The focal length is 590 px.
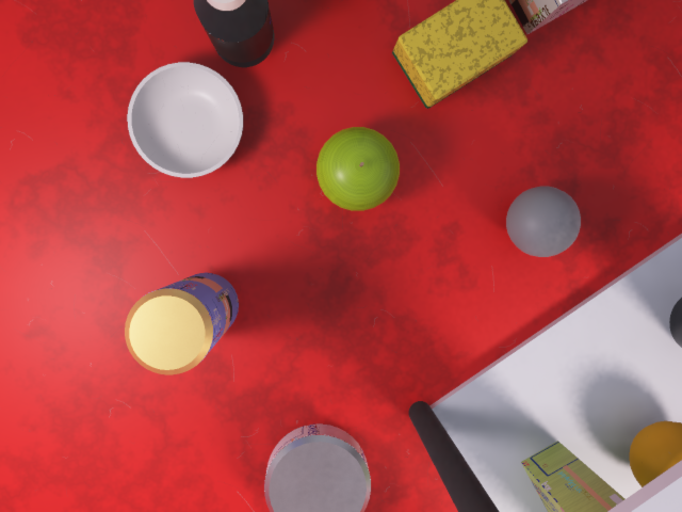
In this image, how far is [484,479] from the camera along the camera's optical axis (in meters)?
0.499

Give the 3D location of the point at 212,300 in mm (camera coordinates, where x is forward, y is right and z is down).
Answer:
(389, -85, 29)

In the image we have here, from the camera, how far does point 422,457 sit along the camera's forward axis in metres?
0.504

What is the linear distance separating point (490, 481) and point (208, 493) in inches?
9.41

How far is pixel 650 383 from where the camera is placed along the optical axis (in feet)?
1.648

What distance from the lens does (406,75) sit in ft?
1.589

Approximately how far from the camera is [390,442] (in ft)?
1.649

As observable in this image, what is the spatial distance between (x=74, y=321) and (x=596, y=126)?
0.465m

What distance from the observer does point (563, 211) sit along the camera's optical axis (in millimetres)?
444

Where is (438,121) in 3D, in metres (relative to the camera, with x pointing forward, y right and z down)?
(0.491, 0.081, -0.113)

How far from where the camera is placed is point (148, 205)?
483 mm

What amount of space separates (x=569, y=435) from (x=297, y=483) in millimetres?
233

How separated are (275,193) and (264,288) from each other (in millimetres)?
79

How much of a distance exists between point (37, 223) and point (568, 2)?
448 millimetres

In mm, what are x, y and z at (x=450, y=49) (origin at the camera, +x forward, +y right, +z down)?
(451, 84, -158)

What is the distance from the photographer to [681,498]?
259 mm

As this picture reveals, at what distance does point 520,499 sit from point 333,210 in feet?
0.962

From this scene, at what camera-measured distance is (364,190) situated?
0.436 m
